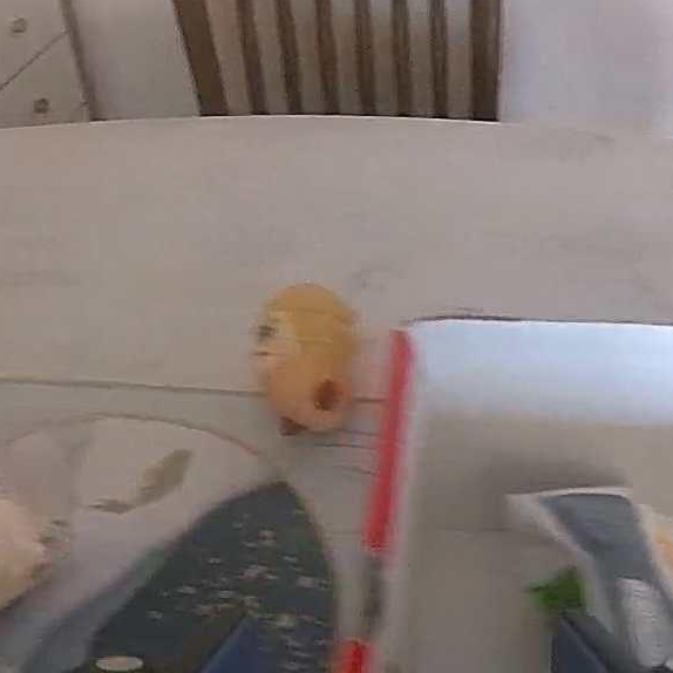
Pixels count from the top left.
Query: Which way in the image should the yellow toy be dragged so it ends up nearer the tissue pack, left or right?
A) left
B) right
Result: B) right
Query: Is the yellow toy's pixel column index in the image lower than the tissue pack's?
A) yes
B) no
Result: A) yes
